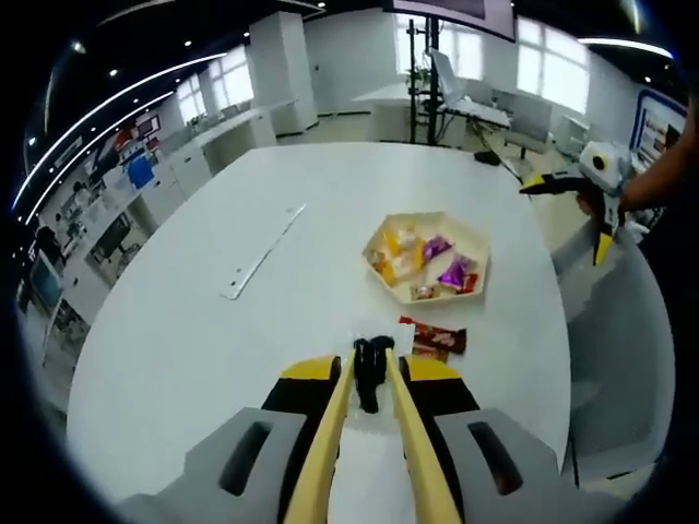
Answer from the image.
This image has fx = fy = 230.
The camera sees the point at (351, 84) at a depth of 11.9 ft.
The distance from the camera to the point at (267, 393) is 0.8 ft.
Looking through the camera, the point at (333, 128) is about 12.0 ft away.
Seen from the camera, the point at (318, 109) lies at a depth of 13.7 ft.
In this photo, of the point at (256, 117) and the point at (478, 438), the one closer to the camera is the point at (478, 438).
